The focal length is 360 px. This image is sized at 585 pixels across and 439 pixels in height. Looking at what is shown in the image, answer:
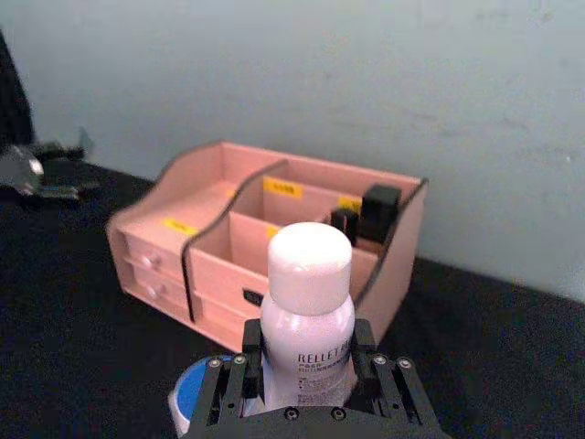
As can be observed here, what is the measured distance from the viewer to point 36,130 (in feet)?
3.039

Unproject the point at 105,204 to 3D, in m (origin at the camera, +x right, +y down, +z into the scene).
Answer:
(-0.327, -0.027, 0.636)

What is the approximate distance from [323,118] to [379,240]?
249mm

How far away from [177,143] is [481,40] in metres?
0.507

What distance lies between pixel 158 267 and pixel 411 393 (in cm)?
30.9

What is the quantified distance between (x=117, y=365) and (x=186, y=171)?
9.09 inches

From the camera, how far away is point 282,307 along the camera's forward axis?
0.141 metres

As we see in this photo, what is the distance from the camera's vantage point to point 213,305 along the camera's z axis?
1.146 feet

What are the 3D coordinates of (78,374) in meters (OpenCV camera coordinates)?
(-0.187, 0.137, 0.315)

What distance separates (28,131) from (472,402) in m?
1.097

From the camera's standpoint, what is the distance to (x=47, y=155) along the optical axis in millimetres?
426

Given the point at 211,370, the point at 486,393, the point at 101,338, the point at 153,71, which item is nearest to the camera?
the point at 211,370

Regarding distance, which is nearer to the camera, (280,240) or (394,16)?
(280,240)

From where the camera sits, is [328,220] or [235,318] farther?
[328,220]

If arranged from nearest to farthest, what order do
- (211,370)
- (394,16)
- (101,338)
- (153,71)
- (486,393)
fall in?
(211,370)
(486,393)
(101,338)
(394,16)
(153,71)

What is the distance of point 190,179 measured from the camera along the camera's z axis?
0.458m

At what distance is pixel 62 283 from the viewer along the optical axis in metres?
0.430

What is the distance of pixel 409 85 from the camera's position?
0.424 metres

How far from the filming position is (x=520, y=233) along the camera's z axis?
42.2 cm

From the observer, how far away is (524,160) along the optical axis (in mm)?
393

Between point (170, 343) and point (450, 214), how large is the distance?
0.361 m

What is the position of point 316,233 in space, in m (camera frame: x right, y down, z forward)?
(0.010, 0.005, 0.141)

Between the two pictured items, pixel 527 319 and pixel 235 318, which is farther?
pixel 527 319
